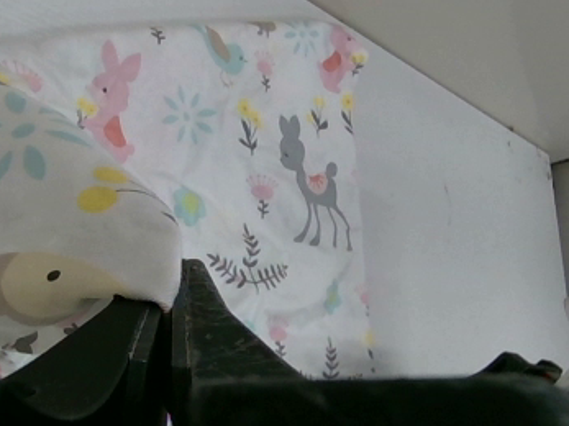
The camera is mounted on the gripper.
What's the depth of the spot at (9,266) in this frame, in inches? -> 5.2 in
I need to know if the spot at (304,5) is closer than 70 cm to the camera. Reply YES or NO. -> YES
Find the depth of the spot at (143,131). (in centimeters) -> 38.5 cm
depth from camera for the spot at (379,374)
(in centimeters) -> 51.2 cm
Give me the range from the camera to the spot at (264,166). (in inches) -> 18.1 in
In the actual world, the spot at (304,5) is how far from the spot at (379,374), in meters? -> 0.305 m
